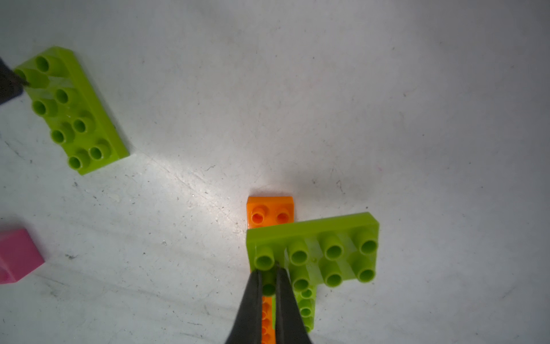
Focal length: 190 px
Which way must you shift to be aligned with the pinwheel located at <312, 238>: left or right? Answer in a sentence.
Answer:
From the hand's current position, the pinwheel located at <312, 238> is to the right.
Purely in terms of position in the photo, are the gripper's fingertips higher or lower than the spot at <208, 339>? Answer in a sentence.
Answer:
The gripper's fingertips are higher in the photo.
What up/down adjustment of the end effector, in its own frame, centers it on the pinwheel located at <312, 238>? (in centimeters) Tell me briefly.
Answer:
Move the gripper 2.0 centimeters up.
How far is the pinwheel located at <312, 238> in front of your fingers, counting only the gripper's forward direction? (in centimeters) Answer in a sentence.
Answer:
Along the gripper's pointing direction, the pinwheel located at <312, 238> lies ahead of the fingertips by 0.7 centimeters.
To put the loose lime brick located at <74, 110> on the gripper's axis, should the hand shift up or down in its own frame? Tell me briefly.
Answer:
It's up.
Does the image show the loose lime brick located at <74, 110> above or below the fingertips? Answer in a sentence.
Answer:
The loose lime brick located at <74, 110> appears above the fingertips in the image.
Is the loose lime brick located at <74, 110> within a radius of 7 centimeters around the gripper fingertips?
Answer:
no
